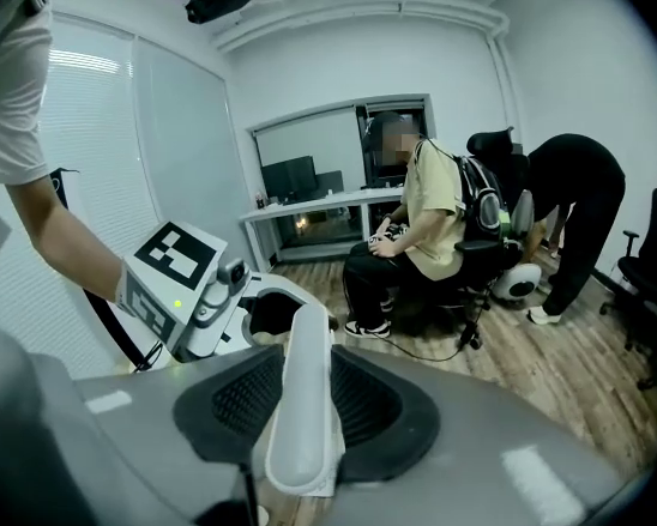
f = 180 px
the point at column 173, row 302 z distance from camera: 0.10 m
the point at column 347, row 218 z distance from camera: 2.85 m
the point at column 267, row 118 z distance from camera: 1.70 m
the point at column 251, row 199 z distance from camera: 1.91 m
the point at column 221, row 144 z distance from camera: 1.39 m
the point at column 260, row 173 z distance from camera: 2.13 m
